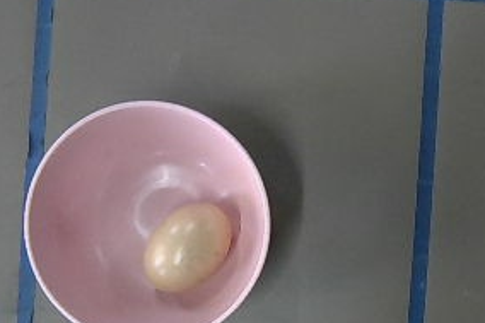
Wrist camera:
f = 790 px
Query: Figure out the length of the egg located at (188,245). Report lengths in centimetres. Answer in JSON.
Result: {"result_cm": 5.8}
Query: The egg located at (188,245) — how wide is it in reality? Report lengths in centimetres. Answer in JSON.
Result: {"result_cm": 4.1}
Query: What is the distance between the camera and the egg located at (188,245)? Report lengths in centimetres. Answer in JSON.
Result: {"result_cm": 45.2}
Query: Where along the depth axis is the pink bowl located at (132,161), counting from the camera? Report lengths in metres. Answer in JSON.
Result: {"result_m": 0.467}
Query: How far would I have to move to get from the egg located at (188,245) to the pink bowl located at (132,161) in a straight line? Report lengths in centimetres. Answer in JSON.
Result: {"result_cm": 6.3}
